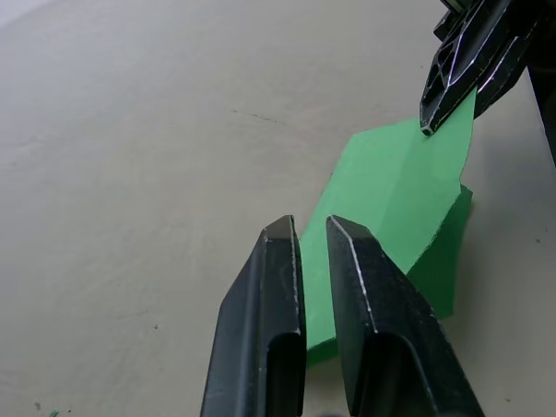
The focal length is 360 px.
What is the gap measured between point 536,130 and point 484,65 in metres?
0.131

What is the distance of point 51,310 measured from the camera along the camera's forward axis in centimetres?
12.1

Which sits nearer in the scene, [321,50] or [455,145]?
[455,145]

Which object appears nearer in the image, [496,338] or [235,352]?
[235,352]

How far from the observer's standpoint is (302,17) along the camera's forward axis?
28.2 cm

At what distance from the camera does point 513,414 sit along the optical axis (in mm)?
127

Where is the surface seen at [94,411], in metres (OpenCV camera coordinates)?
(-0.054, 0.060, 0.107)

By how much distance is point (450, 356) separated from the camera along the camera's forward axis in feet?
0.190

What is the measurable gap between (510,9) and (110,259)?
185mm

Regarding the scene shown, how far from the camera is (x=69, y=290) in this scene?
12.7cm

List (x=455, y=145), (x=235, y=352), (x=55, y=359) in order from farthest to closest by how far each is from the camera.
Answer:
(x=455, y=145) → (x=55, y=359) → (x=235, y=352)

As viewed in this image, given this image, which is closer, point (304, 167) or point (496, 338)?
point (496, 338)

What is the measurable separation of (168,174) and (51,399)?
94 millimetres

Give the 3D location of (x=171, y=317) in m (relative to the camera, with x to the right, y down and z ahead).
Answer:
(-0.037, 0.038, 0.127)

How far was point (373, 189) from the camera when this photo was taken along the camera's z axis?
0.523ft

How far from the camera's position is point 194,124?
18.8 cm

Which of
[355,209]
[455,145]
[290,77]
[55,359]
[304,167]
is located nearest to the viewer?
[55,359]

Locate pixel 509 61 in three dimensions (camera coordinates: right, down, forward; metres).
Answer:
(0.092, -0.058, 0.140)

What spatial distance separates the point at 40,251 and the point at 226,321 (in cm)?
10.3

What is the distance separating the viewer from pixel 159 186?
0.161 metres

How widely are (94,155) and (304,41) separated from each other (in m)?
0.169

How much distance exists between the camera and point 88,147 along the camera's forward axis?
0.547ft

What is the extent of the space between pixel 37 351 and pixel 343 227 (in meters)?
0.103
